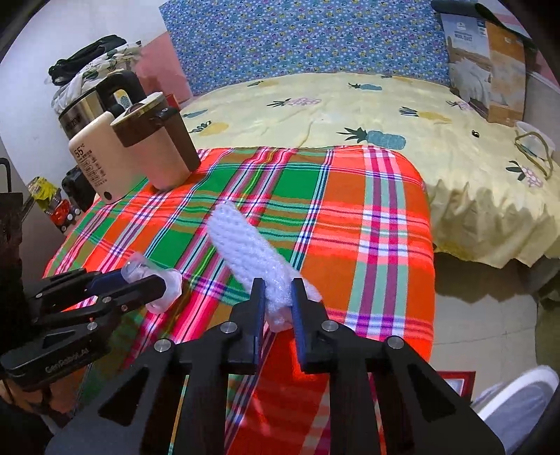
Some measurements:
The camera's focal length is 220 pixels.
- What is the distance between the camera and the surface at (170, 307), in mm? Reply in plain English.
- Maybe 159 millimeters.
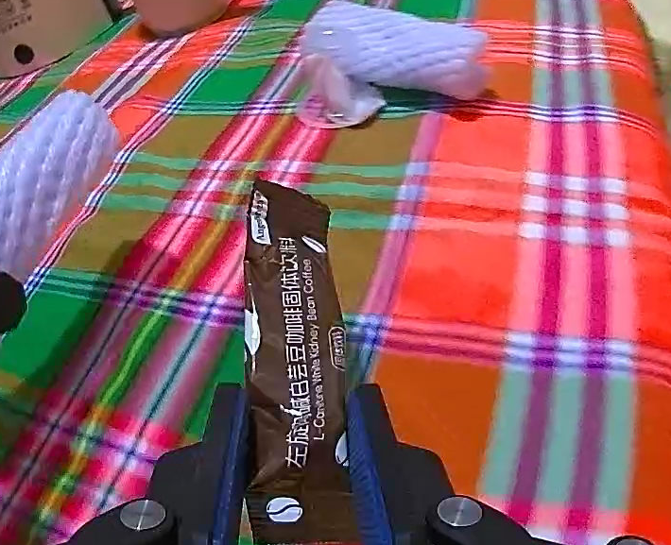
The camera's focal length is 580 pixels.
- What is the distance between the camera and the surface at (95, 256), in mm? Reply in plain English.
- Maybe 243 millimeters.
